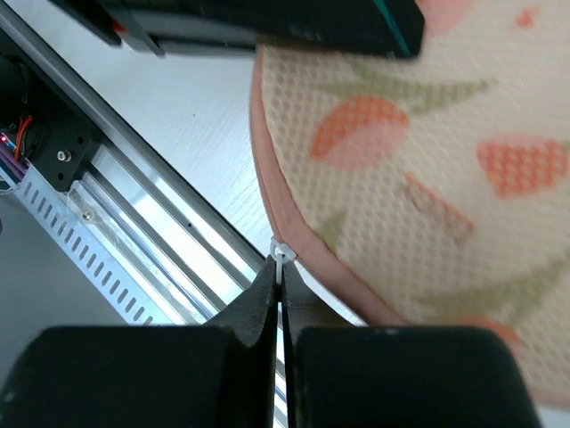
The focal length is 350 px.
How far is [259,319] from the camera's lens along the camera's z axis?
0.082 metres

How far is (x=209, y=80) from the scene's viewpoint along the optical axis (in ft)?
0.820

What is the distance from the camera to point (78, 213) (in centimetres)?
30.5

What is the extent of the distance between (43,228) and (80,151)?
9.6 cm

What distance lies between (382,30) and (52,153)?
0.992 ft

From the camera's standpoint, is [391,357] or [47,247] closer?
[391,357]

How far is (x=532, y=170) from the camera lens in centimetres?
10.0

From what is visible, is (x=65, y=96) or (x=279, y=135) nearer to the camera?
(x=279, y=135)

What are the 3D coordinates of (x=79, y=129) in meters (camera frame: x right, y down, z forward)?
(-0.168, -0.070, 0.284)

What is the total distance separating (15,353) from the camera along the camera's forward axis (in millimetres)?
358

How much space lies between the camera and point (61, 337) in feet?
0.111

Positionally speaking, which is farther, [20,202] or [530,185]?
[20,202]

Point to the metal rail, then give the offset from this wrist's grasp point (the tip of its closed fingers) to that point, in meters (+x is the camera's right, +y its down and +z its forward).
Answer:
(169, 214), offset (-0.088, -0.021, 0.127)

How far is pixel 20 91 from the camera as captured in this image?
0.289 meters

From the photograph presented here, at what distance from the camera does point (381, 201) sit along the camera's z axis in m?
0.102

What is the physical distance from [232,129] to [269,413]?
21.0cm

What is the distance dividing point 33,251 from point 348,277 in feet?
1.150

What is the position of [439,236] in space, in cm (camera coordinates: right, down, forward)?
(4.5, 0.6, 10.0)
